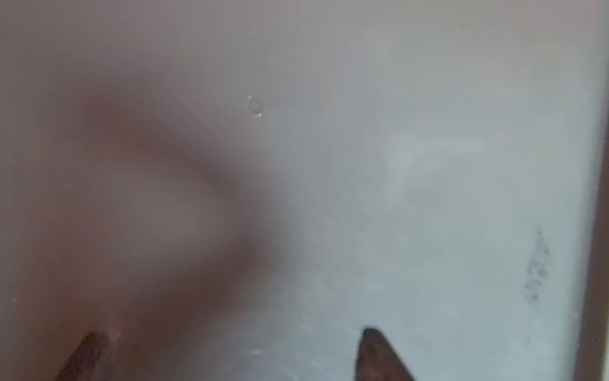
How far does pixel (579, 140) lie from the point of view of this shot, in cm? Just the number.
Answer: 16.4
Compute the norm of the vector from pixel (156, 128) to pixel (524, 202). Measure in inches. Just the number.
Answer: 4.1
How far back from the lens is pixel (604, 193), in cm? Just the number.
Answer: 16.6
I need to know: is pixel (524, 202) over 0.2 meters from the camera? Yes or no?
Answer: no
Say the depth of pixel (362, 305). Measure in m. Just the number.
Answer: 0.133
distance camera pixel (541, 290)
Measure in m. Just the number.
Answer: 0.156
